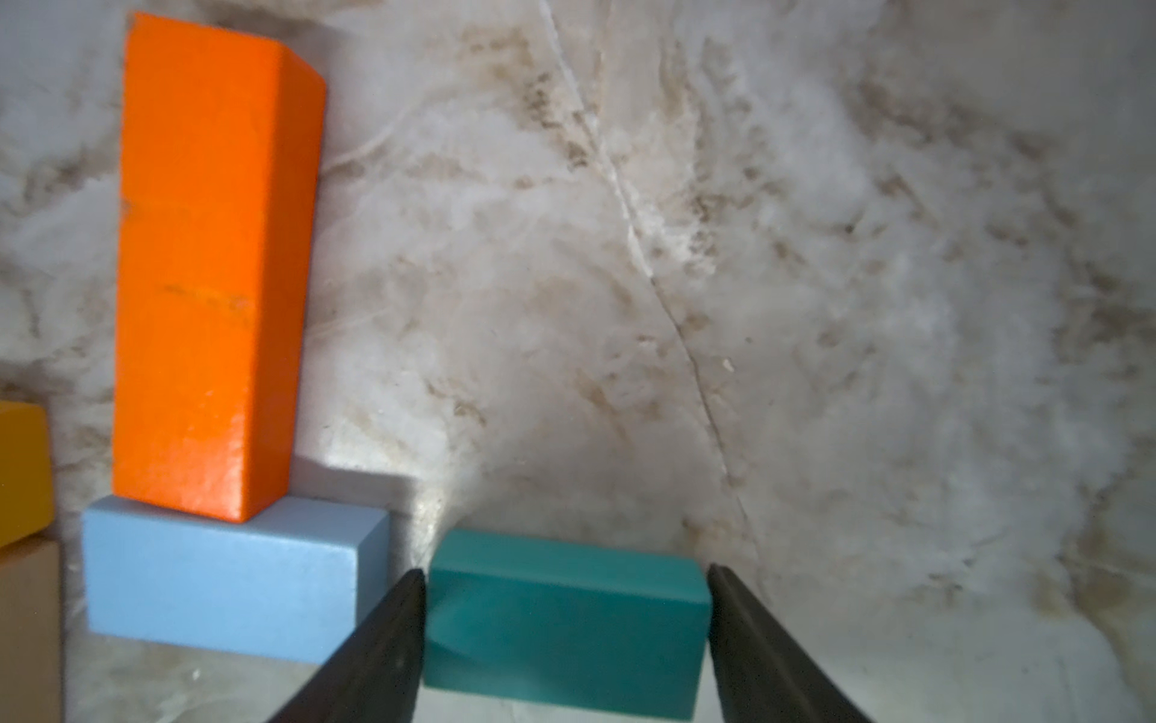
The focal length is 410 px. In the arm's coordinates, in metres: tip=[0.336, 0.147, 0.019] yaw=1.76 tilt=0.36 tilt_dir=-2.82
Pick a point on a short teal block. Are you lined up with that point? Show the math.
Short teal block: at (563, 620)
Spot straight below the gripper: (572, 590)
Error right in the picture ~ -0.001 m
Error up in the picture ~ 0.001 m
Picture right, in the arm's axes = (cos(yaw), sin(yaw)) = (cos(1.76), sin(1.76)) = (-0.188, 0.982)
Picture up, in the arm's axes = (-sin(yaw), cos(yaw)) = (-0.982, -0.188)
Move = error right * picture right + error up * picture up = -0.001 * (-0.188, 0.982) + 0.001 * (-0.982, -0.188) = (-0.001, -0.001) m
Target = tip + move = (0.336, 0.147) + (-0.001, -0.001) = (0.335, 0.146) m
Distance to move = sqrt((-0.001)**2 + (-0.001)**2) = 0.001 m
Lined up (within 0.02 m)? 0.001 < 0.02, so yes
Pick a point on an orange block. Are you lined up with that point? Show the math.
Orange block: at (212, 270)
Spot straight below the gripper: (572, 590)
Error right in the picture ~ -0.069 m
Error up in the picture ~ 0.067 m
Picture right, in the arm's axes = (cos(yaw), sin(yaw)) = (cos(1.76), sin(1.76)) = (-0.188, 0.982)
Picture up, in the arm's axes = (-sin(yaw), cos(yaw)) = (-0.982, -0.188)
Move = error right * picture right + error up * picture up = -0.069 * (-0.188, 0.982) + 0.067 * (-0.982, -0.188) = (-0.053, -0.080) m
Target = tip + move = (0.336, 0.147) + (-0.053, -0.080) = (0.283, 0.067) m
Distance to move = sqrt((-0.053)**2 + (-0.080)**2) = 0.096 m
Lined up (within 0.02 m)? 0.096 >= 0.02, so no
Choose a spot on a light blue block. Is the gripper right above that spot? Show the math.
Light blue block: at (226, 582)
Spot straight below the gripper: (572, 590)
Error right in the picture ~ -0.072 m
Error up in the picture ~ 0.007 m
Picture right, in the arm's axes = (cos(yaw), sin(yaw)) = (cos(1.76), sin(1.76)) = (-0.188, 0.982)
Picture up, in the arm's axes = (-sin(yaw), cos(yaw)) = (-0.982, -0.188)
Move = error right * picture right + error up * picture up = -0.072 * (-0.188, 0.982) + 0.007 * (-0.982, -0.188) = (0.007, -0.072) m
Target = tip + move = (0.336, 0.147) + (0.007, -0.072) = (0.343, 0.075) m
Distance to move = sqrt(0.007**2 + (-0.072)**2) = 0.072 m
Lined up (within 0.02 m)? 0.072 >= 0.02, so no
